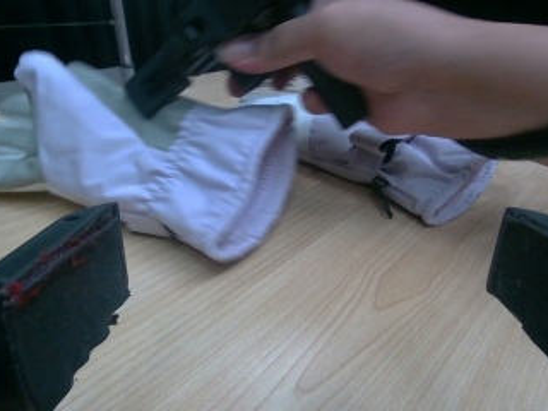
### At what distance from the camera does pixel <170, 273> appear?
19.7 cm.

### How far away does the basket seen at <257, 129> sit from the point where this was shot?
I don't see any basket in this image.

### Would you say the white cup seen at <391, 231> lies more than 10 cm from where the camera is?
I don't see any white cup in this image.

